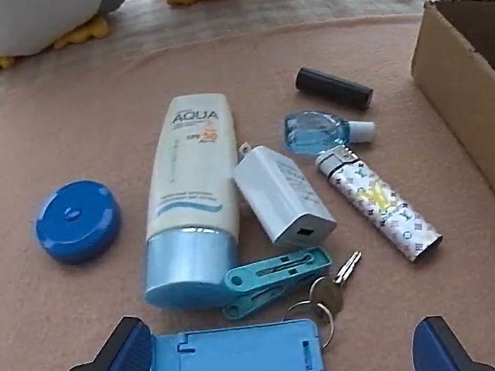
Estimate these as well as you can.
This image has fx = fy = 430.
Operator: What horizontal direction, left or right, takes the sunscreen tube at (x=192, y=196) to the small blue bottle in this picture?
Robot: Right
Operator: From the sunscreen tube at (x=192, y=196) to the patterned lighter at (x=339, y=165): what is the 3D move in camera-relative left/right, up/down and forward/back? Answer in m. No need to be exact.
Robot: Right: 0.07 metres; up: 0.02 metres; forward: 0.04 metres
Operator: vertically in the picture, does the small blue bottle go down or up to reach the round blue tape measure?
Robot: Down
